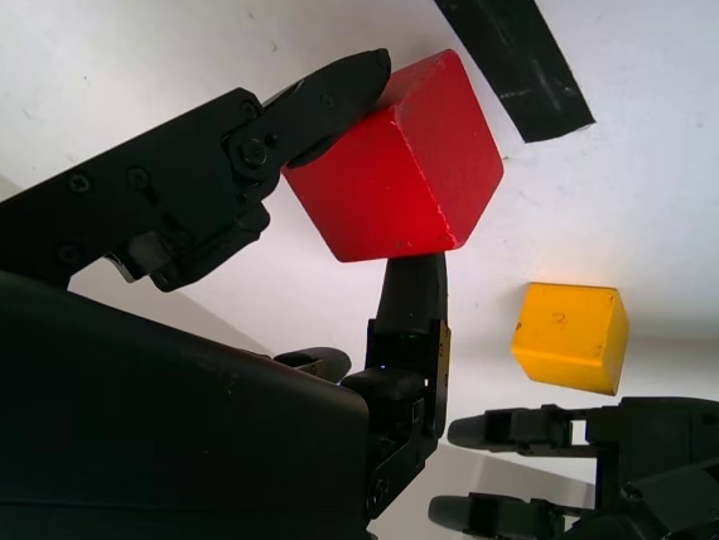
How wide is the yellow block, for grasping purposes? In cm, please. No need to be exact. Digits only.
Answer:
6
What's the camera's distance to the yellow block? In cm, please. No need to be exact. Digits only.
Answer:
27
